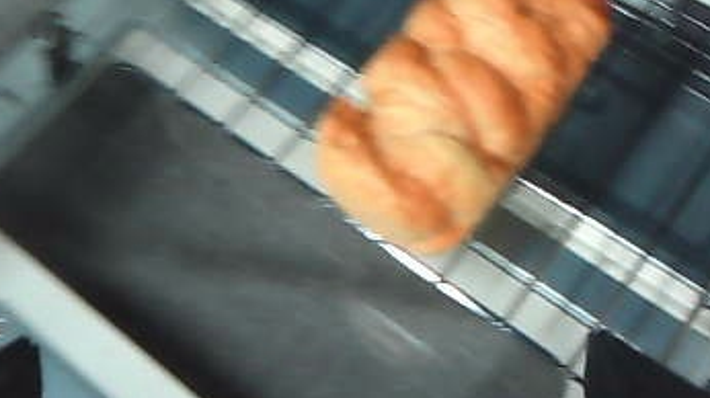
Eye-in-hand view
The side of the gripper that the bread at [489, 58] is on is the right.
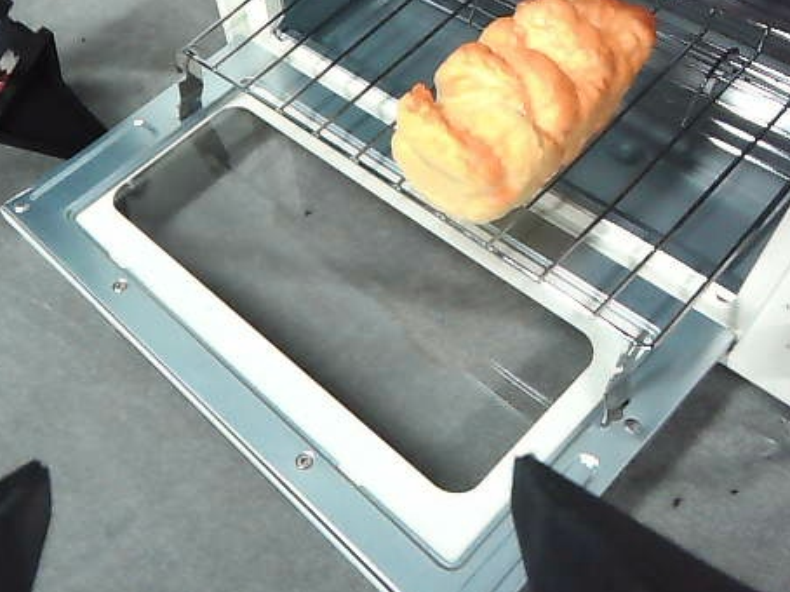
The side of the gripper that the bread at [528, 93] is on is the right.
